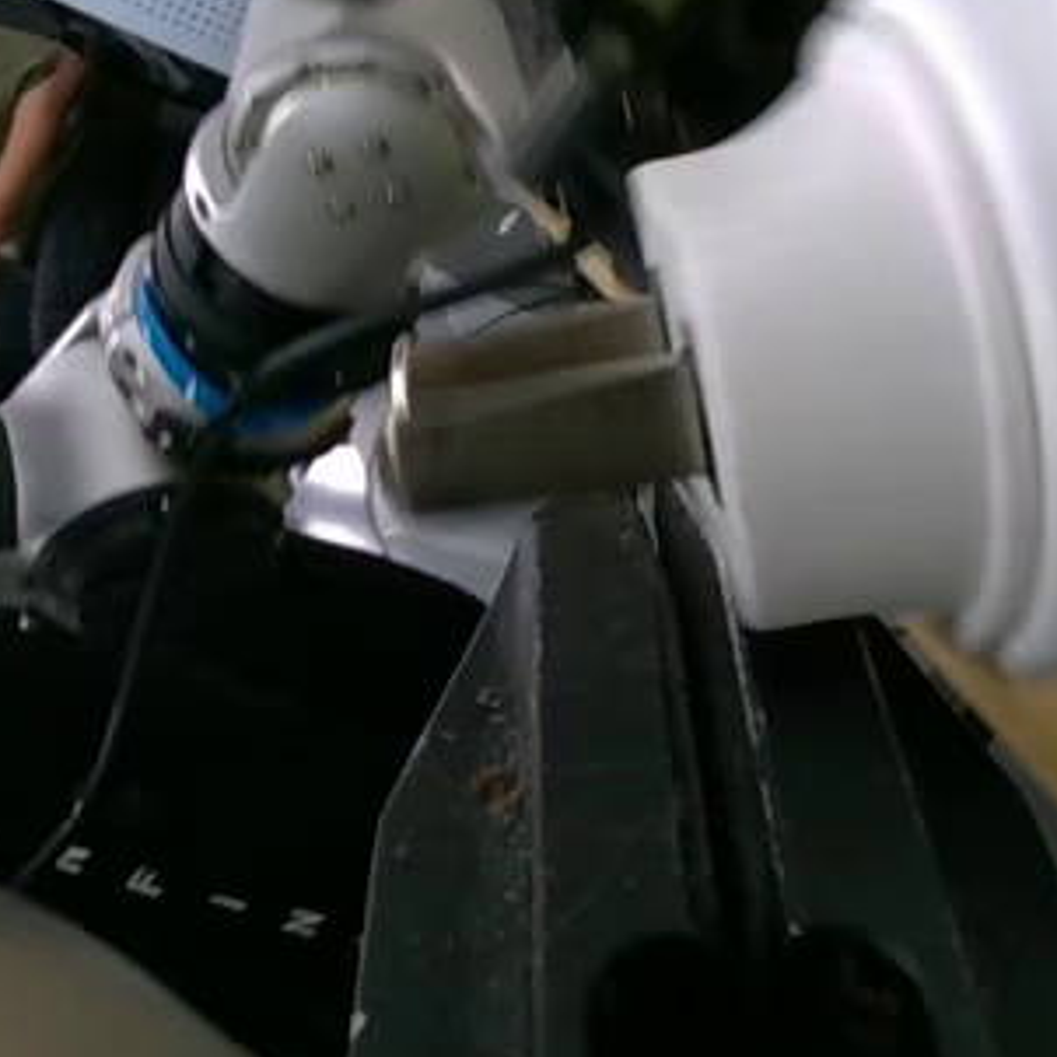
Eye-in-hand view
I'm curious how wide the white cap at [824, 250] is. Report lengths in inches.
0.6 in

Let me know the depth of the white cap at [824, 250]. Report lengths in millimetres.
66 mm

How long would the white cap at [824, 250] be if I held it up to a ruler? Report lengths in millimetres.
27 mm

